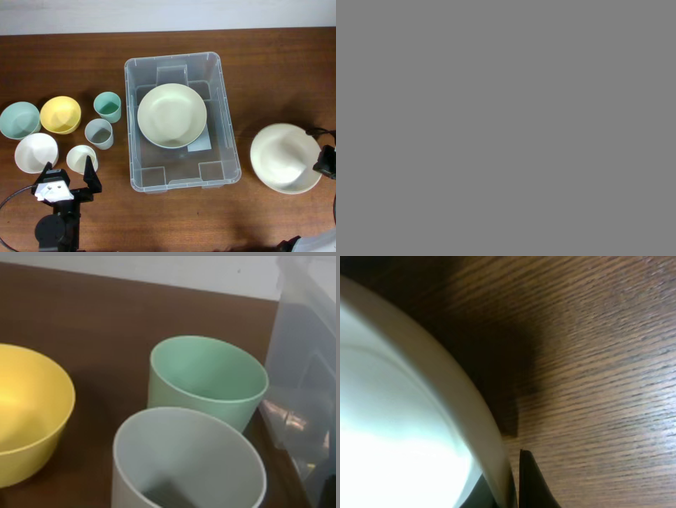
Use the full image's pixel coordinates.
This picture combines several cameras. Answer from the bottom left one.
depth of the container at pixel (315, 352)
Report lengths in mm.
roughly 330 millimetres
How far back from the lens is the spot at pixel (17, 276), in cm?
roughly 56.3 centimetres
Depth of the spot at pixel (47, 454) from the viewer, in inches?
roughly 12.0 inches
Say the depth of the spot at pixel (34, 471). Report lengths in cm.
roughly 30.6 centimetres
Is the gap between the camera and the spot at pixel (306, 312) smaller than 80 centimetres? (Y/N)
Y
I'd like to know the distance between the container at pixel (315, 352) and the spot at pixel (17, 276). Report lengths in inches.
roughly 15.3 inches
